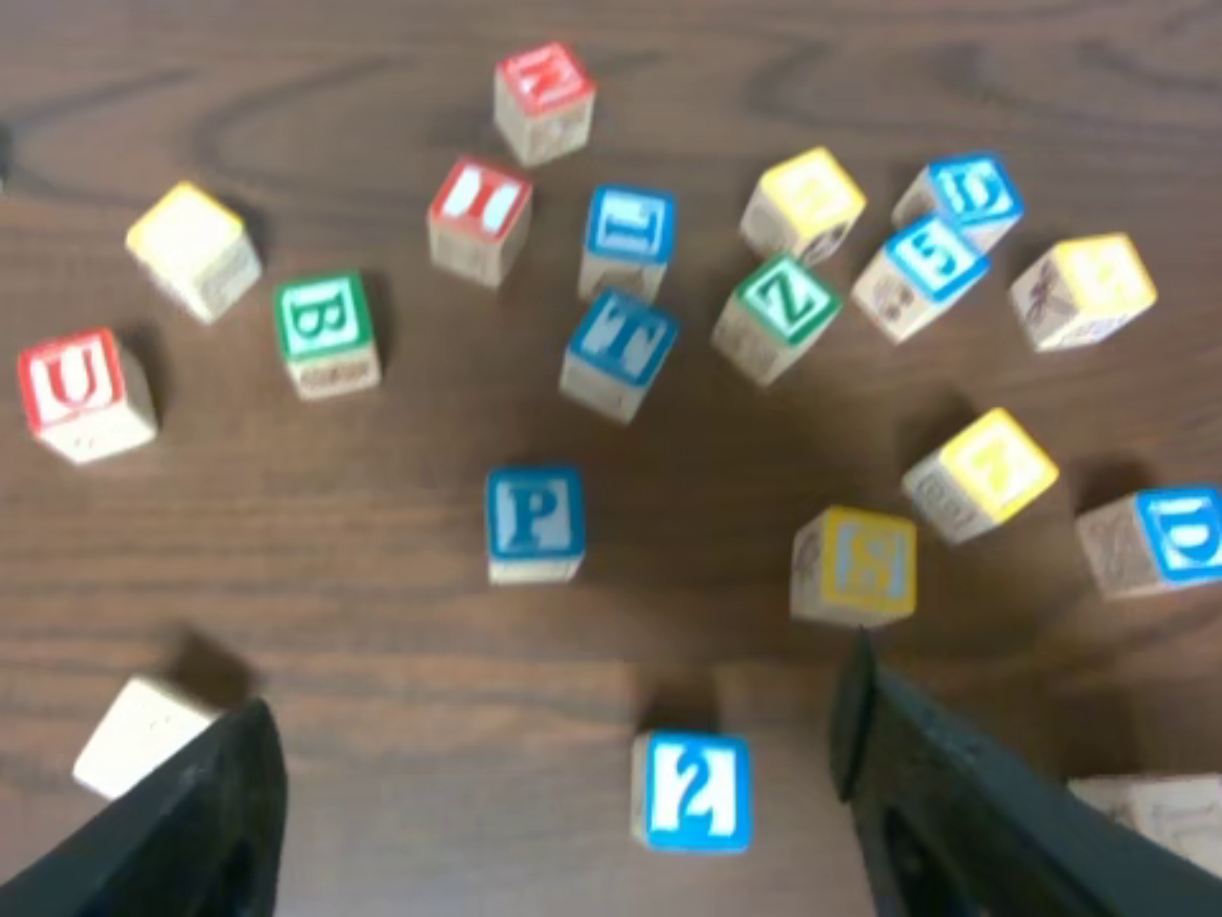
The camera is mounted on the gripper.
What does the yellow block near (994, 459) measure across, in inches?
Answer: 1.2 in
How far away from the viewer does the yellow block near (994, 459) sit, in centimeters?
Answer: 27.5 cm
